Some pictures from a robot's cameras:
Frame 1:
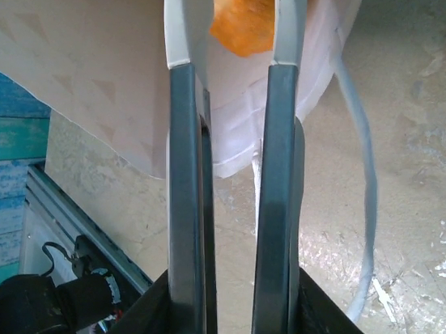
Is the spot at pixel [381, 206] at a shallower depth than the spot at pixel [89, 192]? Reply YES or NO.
YES

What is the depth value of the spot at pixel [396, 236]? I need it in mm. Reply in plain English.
It's 208 mm away.

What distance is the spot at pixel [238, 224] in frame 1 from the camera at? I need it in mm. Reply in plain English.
The spot at pixel [238, 224] in frame 1 sits about 293 mm away.

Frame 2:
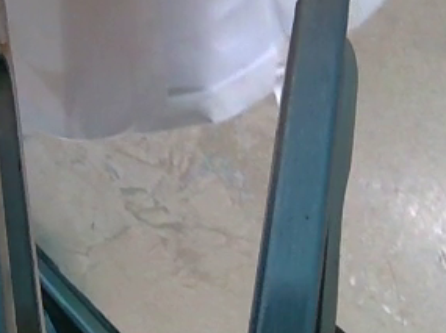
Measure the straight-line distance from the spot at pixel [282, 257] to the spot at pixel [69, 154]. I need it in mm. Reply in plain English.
Best guess: 319 mm.

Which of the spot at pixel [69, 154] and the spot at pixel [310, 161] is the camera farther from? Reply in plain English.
That would be the spot at pixel [69, 154].

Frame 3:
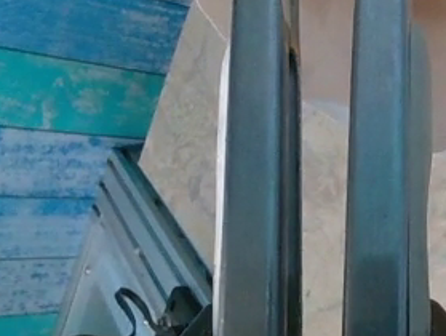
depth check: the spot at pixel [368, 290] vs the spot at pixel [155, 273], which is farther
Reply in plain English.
The farther one is the spot at pixel [155, 273].

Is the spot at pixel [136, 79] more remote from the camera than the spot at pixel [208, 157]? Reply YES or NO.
YES

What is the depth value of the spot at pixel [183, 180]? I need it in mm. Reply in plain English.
The camera is 577 mm from the spot at pixel [183, 180].

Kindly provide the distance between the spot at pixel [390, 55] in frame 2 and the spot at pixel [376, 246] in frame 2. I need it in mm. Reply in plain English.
The distance is about 71 mm.

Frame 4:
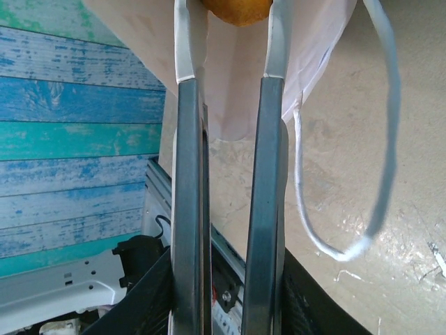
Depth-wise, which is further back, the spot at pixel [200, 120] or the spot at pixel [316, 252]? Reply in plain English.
The spot at pixel [316, 252] is farther.

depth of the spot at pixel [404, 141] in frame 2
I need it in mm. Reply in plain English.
Around 220 mm.

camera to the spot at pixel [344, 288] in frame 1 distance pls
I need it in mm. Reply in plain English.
It's 232 mm away.

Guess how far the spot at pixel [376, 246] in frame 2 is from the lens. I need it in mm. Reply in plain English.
Estimated at 240 mm.

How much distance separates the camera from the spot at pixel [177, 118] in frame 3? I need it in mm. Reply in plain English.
Maybe 595 mm.

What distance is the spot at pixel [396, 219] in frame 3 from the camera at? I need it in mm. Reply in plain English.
Roughly 77 mm.

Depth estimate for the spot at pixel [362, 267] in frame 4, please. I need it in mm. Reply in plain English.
Depth: 244 mm.

